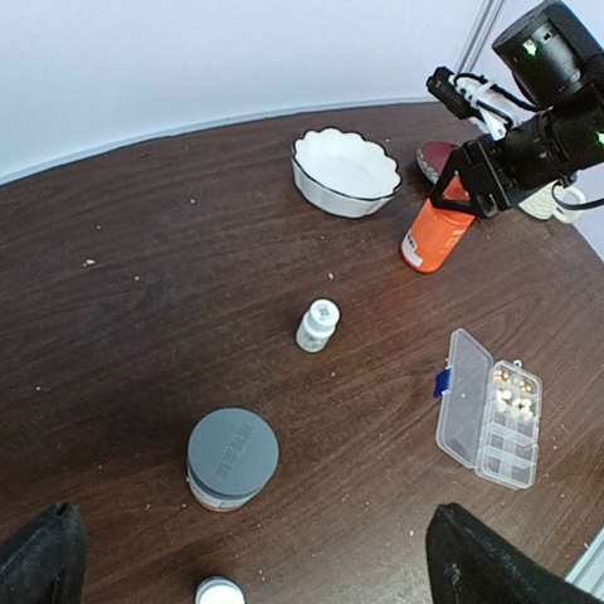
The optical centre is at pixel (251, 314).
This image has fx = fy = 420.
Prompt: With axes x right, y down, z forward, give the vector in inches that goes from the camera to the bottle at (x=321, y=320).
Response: (2.3, 0.2, 13.9)

